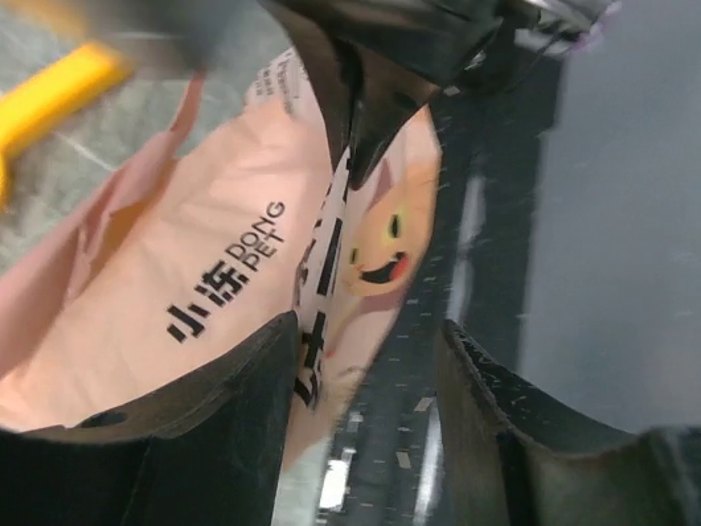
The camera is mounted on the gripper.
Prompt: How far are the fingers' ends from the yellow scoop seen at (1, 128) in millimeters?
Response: Approx. 262 mm.

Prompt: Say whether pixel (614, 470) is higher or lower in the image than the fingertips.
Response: Lower.

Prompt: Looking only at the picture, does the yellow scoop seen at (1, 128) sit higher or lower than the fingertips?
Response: Higher.

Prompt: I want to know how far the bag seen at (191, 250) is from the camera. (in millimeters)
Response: Approx. 186 mm.

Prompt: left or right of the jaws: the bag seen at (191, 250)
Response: Left.

